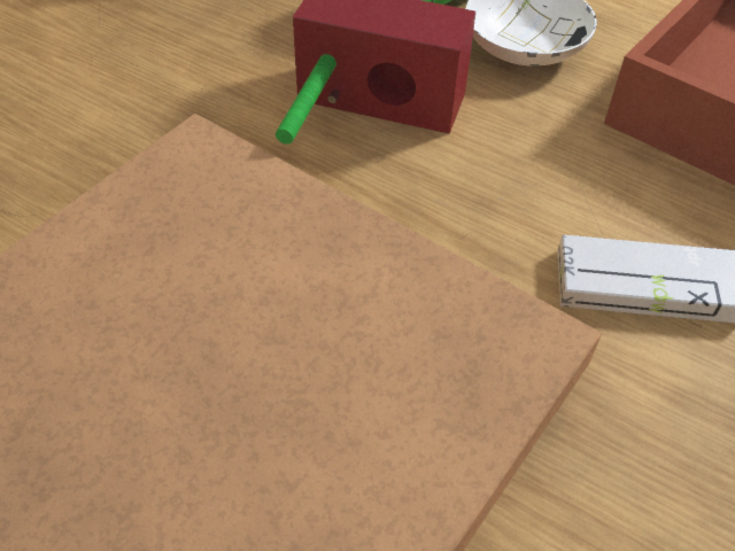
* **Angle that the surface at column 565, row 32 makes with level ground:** 33 deg
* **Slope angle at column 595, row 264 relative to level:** 0 deg
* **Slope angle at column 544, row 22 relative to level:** 31 deg
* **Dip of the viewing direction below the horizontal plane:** 50 deg
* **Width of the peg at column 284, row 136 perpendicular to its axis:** 1 cm
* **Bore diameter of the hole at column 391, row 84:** 3 cm
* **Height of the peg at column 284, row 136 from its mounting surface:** 7 cm
